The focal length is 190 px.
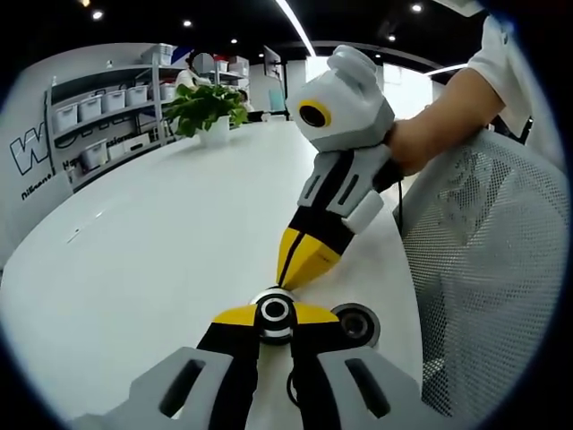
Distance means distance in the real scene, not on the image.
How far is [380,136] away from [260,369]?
0.626ft

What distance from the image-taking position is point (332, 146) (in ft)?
0.498

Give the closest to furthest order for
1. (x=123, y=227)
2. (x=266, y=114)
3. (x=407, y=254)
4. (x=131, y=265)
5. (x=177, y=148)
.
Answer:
1. (x=131, y=265)
2. (x=407, y=254)
3. (x=123, y=227)
4. (x=177, y=148)
5. (x=266, y=114)

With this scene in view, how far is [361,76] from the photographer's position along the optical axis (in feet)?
0.321

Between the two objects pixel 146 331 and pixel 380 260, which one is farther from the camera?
pixel 380 260

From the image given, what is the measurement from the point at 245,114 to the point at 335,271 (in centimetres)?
74.2

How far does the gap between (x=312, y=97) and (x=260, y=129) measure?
3.912ft

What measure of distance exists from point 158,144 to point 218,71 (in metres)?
1.953

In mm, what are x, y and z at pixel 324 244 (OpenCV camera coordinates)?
(29, 18, 130)

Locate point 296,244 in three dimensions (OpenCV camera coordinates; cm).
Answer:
(1.1, 2.0, 14.7)

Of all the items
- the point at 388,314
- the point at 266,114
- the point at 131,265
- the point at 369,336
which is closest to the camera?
the point at 369,336

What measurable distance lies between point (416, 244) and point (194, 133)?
822 mm

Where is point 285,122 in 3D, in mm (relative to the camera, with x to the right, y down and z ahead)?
(24, -885, 1588)

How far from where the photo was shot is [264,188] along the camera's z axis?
1.112 feet

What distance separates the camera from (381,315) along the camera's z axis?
129mm

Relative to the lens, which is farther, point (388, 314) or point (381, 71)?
point (381, 71)

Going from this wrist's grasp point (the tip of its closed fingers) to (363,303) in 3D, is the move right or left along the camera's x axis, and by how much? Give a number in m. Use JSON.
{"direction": "right", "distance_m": 0.066}

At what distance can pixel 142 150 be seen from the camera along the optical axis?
5.708ft

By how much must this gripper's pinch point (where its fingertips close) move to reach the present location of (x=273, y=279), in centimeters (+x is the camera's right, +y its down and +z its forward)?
(-1.2, -0.2, 5.5)

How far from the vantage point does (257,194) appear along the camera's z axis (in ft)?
1.043

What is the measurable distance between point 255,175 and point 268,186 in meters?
0.075

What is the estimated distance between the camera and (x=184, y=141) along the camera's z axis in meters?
1.061

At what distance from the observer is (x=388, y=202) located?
0.292m

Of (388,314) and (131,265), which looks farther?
(131,265)

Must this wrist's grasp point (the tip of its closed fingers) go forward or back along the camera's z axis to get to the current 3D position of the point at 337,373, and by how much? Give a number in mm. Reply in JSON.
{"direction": "back", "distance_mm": 69}

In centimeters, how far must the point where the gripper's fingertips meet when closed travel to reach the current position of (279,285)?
3.3

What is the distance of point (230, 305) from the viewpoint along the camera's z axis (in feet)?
0.477
